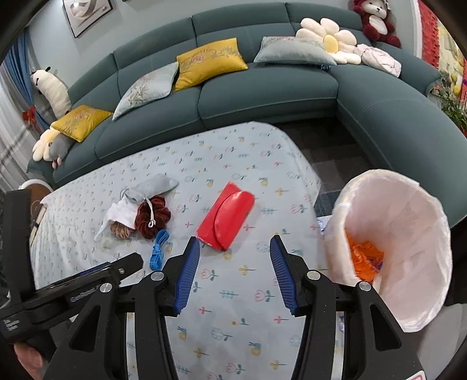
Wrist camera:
(1) To centre the trash bin near (383, 207) in the photo, should the camera be panned left or right?
Solution: right
(2) For someone facing the lens head-on, which arm, right or left, would have to reach across their body to touch the orange snack bag near (367, 257)?
Solution: right
